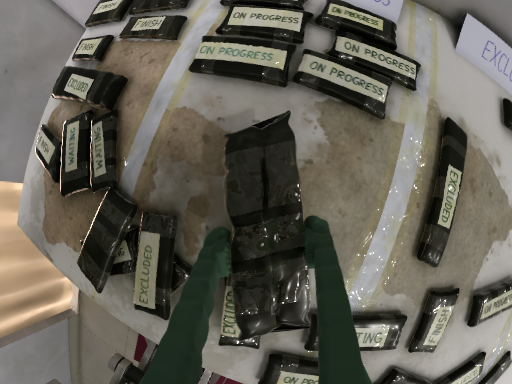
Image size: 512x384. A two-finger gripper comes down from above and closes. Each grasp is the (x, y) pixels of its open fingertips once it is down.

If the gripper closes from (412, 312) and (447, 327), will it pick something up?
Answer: Yes

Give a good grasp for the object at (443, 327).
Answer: [[409, 314], [453, 317]]

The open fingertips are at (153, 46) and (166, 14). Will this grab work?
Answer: Yes

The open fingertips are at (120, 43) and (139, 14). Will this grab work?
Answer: No

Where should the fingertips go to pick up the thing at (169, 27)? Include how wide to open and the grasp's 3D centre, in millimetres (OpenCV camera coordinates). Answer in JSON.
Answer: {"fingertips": [[142, 45], [162, 14]], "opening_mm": 62, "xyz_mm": [-152, -240, 263]}

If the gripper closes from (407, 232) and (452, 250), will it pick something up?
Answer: No

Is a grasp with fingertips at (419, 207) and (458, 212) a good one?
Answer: Yes

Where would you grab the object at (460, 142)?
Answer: [[416, 193], [465, 204]]

